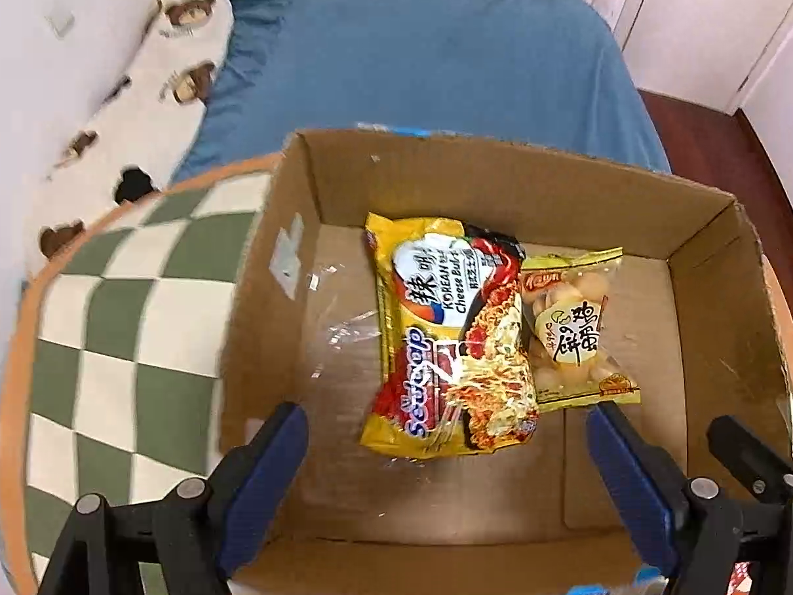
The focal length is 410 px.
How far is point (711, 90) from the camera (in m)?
1.569
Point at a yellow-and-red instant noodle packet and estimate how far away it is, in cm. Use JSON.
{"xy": [449, 334], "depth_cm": 25.1}
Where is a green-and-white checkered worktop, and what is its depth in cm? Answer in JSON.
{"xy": [115, 321], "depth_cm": 25.8}
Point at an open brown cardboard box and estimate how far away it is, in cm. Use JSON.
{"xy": [495, 177], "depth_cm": 25.8}
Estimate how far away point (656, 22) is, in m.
1.260
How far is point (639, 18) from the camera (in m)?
1.259
